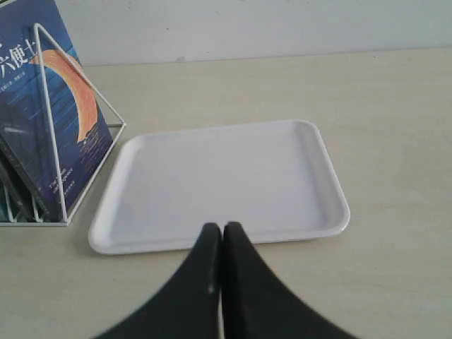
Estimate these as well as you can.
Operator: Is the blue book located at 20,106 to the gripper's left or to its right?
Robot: Relative to the gripper, the blue book located at 20,106 is on the left.
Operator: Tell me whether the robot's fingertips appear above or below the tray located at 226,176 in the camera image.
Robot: The robot's fingertips appear below the tray located at 226,176 in the camera image.
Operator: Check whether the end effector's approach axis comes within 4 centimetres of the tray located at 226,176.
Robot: nope
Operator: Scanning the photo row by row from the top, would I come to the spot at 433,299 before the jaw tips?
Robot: Nope.
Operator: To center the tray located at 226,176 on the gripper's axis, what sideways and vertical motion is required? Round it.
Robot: Aligning the claw with the tray located at 226,176 in the tool frame takes 1 centimetre right and 9 centimetres down.
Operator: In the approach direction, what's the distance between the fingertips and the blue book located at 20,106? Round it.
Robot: Along where the gripper points, the separation between its tips and the blue book located at 20,106 is 24 centimetres.
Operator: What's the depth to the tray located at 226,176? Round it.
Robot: The z-distance from the camera to the tray located at 226,176 is 41 centimetres.
